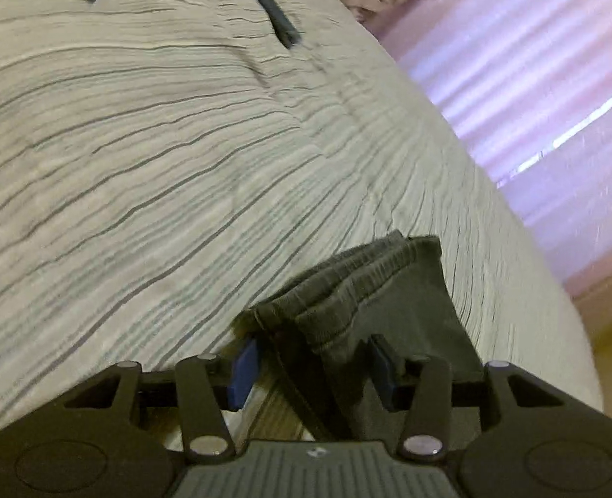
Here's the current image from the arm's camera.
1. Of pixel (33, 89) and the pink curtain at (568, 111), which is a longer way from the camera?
pink curtain at (568, 111)
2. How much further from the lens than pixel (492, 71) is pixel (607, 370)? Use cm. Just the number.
29
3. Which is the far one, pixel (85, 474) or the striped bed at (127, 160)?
striped bed at (127, 160)
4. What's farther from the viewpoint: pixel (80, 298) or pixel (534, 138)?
pixel (534, 138)
